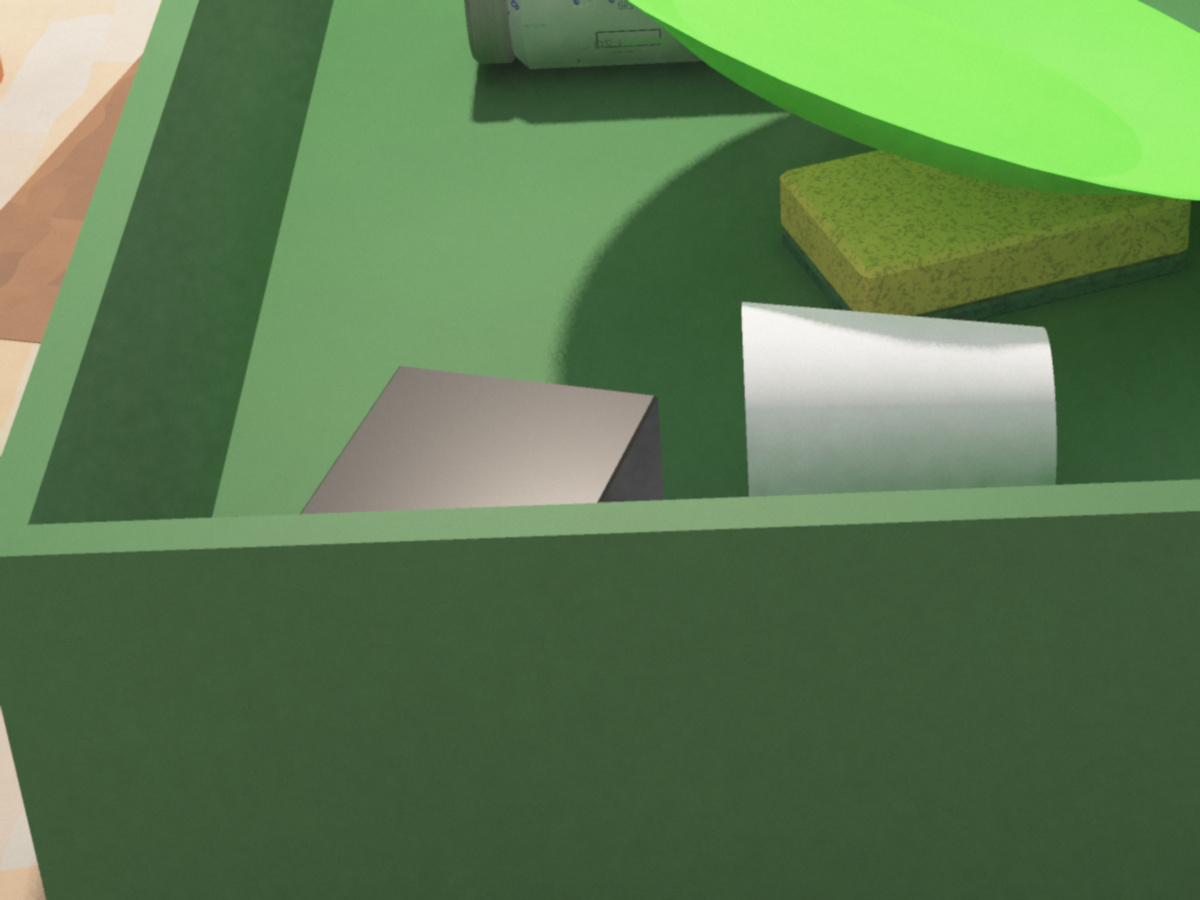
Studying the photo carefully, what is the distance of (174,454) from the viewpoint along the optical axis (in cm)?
75.5

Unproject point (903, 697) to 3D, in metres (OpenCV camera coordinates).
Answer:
(0.065, 0.053, 0.607)

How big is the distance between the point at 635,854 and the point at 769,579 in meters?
0.082

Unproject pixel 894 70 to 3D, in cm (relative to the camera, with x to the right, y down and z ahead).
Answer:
(9.1, -11.7, 86.9)

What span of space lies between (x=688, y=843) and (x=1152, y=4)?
50.9 centimetres

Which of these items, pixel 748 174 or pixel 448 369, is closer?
pixel 448 369

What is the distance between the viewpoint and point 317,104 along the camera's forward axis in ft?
3.323

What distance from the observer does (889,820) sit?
2.058 ft

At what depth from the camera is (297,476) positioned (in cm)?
81.8

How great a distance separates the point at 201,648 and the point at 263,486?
21.3cm

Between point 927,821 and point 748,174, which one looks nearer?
point 927,821

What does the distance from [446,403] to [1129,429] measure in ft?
0.702

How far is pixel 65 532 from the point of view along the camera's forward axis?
0.598 metres

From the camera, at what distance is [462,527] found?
59.0cm

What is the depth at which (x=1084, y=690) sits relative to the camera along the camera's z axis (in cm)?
60.5

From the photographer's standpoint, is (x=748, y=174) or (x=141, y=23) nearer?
(x=748, y=174)

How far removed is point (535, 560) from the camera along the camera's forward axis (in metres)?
0.589

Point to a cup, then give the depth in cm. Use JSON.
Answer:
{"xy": [894, 402], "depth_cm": 73.2}
